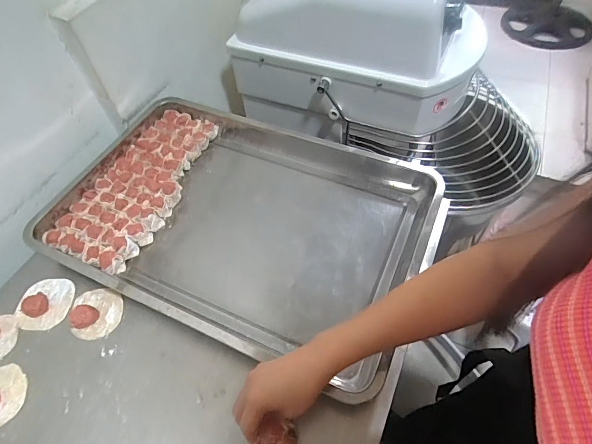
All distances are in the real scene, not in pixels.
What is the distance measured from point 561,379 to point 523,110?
1.834m

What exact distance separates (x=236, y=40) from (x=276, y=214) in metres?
0.442

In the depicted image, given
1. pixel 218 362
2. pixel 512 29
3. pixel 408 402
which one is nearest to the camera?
pixel 218 362

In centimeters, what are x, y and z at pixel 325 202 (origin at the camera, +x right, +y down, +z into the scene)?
(5.2, -3.4, 64.5)

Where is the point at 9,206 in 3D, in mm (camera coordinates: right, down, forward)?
(-473, -26, 603)

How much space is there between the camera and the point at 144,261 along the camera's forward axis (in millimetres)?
591

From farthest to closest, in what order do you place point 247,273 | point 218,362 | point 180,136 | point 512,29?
point 512,29, point 180,136, point 247,273, point 218,362

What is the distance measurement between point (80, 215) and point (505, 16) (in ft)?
7.919

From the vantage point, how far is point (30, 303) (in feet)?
1.763

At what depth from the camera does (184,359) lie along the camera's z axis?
494 millimetres

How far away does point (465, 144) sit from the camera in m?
0.787

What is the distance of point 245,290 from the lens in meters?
0.550

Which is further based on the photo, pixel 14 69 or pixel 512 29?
pixel 512 29

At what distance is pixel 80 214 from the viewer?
613 millimetres

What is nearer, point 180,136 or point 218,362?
point 218,362

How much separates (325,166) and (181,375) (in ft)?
1.352

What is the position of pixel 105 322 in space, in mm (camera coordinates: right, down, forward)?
(-277, 146, 530)

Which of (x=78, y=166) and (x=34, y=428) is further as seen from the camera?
(x=78, y=166)

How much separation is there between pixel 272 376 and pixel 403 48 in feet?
2.142

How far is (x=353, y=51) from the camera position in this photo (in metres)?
0.758

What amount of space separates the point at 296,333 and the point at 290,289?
66 millimetres

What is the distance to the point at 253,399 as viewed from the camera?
0.383m

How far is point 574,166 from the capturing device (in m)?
1.539
